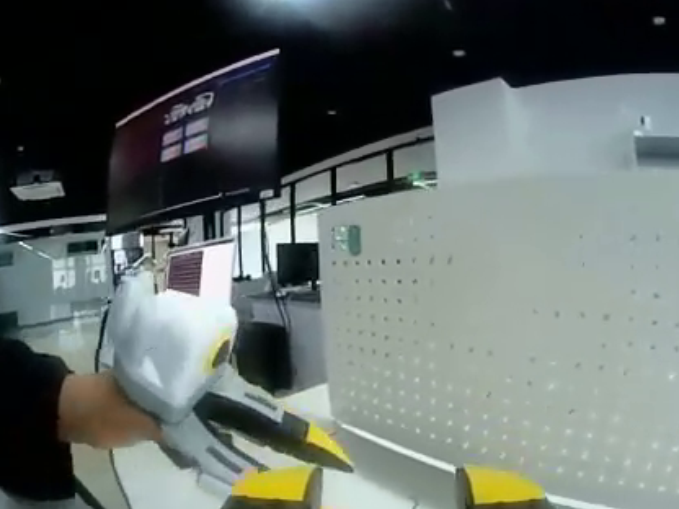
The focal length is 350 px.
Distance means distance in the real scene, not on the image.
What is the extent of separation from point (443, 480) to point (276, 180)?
1.922 ft

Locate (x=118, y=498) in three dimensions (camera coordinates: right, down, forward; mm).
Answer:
(-323, 311, 313)

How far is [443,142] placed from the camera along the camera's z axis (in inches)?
116.07

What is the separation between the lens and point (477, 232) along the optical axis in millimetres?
355

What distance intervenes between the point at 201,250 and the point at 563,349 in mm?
831

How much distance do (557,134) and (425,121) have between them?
1569 mm

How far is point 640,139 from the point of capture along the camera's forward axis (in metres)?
1.403

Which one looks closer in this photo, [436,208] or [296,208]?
[436,208]

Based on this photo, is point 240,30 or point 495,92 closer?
point 240,30

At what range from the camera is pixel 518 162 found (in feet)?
7.999

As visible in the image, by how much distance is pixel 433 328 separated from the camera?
0.402m

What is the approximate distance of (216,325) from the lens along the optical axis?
0.189 meters

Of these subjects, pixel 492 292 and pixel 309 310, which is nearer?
pixel 492 292

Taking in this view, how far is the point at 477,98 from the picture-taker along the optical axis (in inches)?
105.04

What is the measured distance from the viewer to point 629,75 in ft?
5.749

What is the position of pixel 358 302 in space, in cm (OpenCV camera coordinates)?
(2.7, 7.0, 49.9)

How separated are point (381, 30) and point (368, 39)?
14.9 cm
